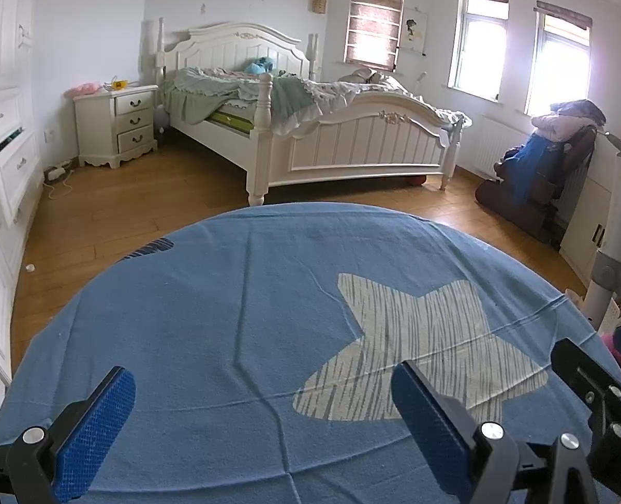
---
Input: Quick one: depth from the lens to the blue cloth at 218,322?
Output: ~0.21 m
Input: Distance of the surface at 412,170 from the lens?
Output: ~2.26 m
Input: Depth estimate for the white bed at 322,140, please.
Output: ~1.60 m
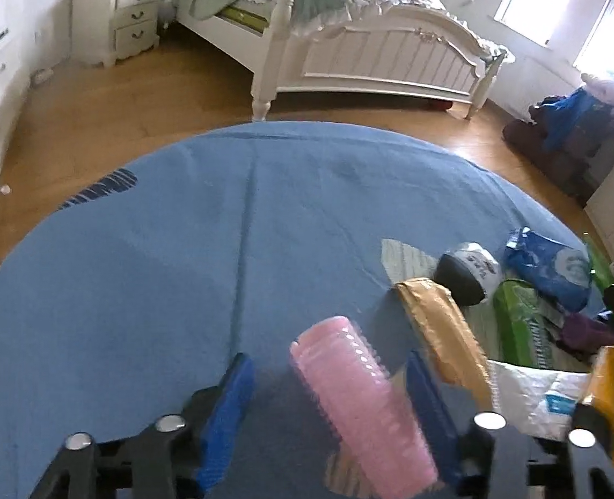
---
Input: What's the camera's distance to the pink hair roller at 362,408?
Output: ~0.10 m
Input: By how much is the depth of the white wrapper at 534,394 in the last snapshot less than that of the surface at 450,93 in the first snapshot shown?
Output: 3.11 m
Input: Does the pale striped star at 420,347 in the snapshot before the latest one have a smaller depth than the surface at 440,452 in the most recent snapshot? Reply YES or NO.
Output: NO
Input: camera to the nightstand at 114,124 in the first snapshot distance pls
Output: ~1.87 m
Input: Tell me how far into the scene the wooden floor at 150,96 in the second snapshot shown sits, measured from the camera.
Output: ~1.41 m
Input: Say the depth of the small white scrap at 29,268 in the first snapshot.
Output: ~0.96 m
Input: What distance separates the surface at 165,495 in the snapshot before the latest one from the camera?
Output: ~0.11 m
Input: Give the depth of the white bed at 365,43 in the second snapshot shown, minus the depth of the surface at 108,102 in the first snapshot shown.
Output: -0.43 m
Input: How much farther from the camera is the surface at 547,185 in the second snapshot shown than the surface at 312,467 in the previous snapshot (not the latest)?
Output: 1.77 m
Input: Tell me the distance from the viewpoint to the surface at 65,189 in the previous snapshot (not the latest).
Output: ~1.63 m
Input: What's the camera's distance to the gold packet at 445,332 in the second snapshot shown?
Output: ~0.14 m
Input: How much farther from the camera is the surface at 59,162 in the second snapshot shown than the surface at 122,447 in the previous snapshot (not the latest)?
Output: 0.87 m
